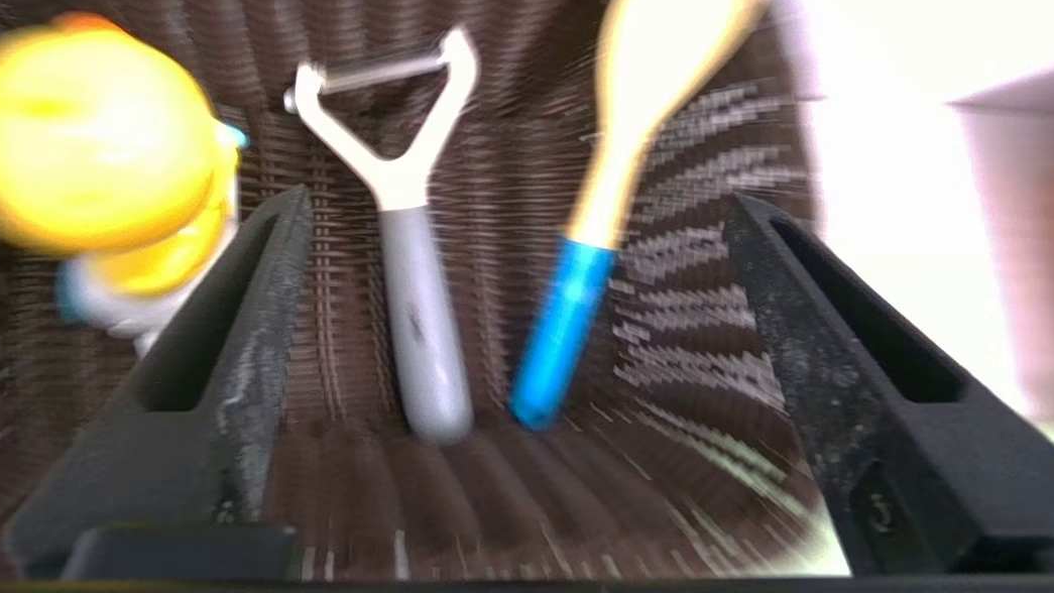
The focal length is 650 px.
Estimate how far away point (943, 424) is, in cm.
7.8
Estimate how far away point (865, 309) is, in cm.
9.8
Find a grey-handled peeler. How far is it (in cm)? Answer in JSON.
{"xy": [425, 332], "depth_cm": 25.0}
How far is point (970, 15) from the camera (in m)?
0.273
